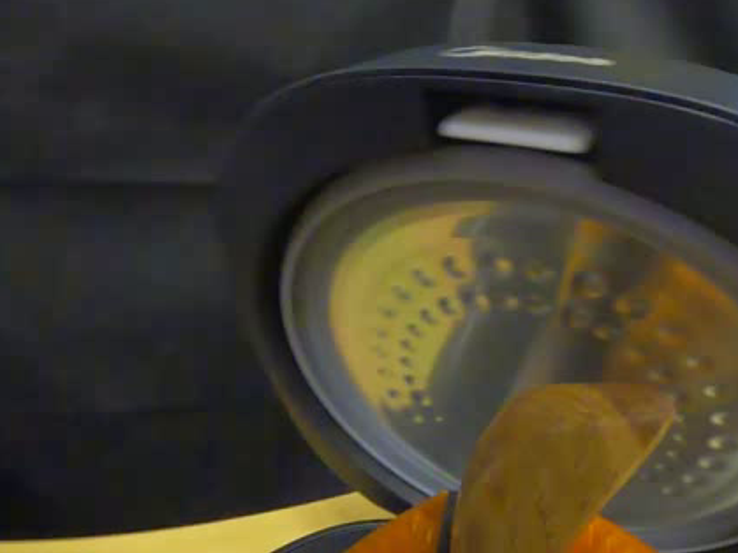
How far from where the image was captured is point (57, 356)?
2.927 feet

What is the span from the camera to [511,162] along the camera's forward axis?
126 millimetres

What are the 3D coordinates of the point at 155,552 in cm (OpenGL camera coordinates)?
(-21.7, -29.2, -45.0)

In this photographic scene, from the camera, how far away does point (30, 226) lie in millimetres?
803

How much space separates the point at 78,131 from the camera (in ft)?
2.64

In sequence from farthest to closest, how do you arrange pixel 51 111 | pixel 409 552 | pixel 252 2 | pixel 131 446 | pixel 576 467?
pixel 131 446, pixel 252 2, pixel 51 111, pixel 409 552, pixel 576 467

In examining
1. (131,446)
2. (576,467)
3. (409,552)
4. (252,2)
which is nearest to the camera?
(576,467)

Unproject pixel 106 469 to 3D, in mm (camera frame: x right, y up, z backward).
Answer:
(-556, -441, -1004)

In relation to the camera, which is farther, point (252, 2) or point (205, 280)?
point (205, 280)

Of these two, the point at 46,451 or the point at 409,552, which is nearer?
the point at 409,552

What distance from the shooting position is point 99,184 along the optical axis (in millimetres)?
856

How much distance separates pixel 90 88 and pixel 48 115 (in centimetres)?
8.5

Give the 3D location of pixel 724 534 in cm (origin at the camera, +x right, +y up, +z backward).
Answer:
(13.3, -12.2, -17.0)

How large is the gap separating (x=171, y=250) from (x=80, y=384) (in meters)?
0.34

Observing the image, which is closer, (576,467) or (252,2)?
(576,467)

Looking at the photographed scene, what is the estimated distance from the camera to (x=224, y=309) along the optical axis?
108.5 centimetres

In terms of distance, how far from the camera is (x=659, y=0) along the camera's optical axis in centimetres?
57.1

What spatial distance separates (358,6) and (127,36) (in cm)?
42.0

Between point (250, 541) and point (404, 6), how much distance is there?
926mm

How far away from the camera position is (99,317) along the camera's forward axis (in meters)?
0.93

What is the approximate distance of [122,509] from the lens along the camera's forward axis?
1046 mm

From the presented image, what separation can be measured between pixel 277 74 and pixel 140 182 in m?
0.33

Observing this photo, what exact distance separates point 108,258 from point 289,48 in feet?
1.74
